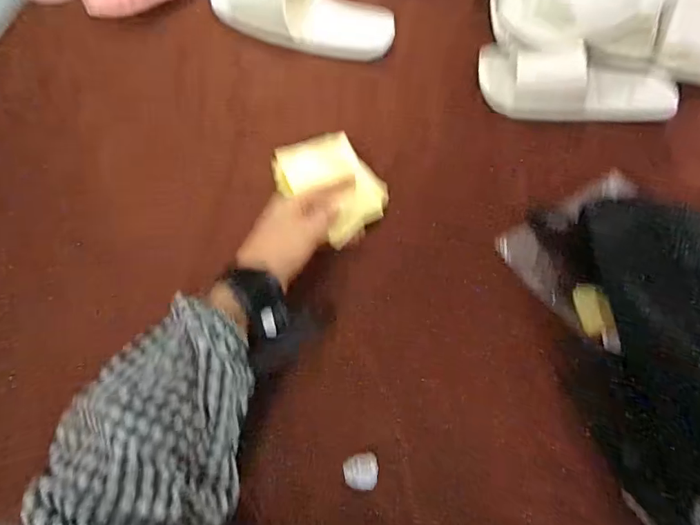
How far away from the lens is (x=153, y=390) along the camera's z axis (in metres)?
0.338

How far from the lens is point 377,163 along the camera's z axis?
1.778ft

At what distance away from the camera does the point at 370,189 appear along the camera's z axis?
483 mm

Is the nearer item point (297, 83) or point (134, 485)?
point (134, 485)

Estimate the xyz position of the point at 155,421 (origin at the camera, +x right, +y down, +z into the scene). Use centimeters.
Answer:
(-13.5, 11.0, 34.0)

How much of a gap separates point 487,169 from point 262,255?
28.3 centimetres

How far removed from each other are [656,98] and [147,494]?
657 mm

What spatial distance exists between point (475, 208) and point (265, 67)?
0.310 metres

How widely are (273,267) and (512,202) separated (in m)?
0.270

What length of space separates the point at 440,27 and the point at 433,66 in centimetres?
8.1

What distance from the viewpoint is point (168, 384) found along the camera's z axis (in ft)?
1.139

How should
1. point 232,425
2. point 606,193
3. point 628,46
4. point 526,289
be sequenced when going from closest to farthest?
point 232,425, point 526,289, point 606,193, point 628,46

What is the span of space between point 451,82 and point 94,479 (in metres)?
0.535

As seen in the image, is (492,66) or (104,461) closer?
(104,461)

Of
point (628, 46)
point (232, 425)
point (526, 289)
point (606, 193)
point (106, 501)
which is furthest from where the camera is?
point (628, 46)

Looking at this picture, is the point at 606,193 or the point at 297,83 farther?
the point at 297,83

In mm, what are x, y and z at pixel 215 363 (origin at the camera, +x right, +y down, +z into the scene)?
(-92, 68, 331)

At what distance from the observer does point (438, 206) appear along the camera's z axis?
20.53 inches

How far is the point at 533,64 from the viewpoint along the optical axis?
1.830ft

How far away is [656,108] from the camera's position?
57.2 cm

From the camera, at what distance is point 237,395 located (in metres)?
0.366

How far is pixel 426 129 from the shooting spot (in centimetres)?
56.3

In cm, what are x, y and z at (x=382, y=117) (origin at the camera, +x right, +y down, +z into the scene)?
(3.8, -17.1, 57.5)
